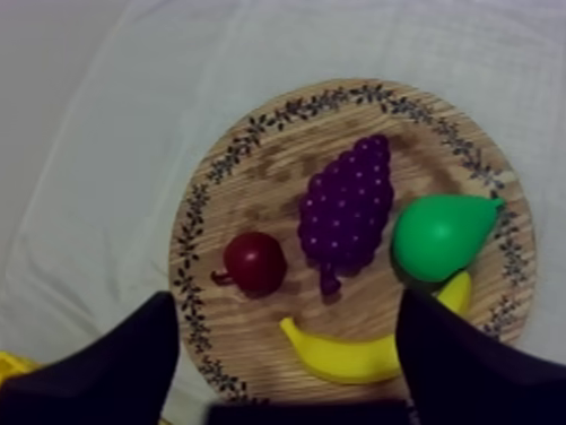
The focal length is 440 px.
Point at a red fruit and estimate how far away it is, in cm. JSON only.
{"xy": [254, 257], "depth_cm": 35.1}
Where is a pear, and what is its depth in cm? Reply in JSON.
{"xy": [446, 222], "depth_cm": 29.4}
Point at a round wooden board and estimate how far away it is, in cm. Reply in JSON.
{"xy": [294, 135], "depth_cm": 40.6}
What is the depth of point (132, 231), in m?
0.453
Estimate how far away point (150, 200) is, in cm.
45.4
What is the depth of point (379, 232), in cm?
33.5
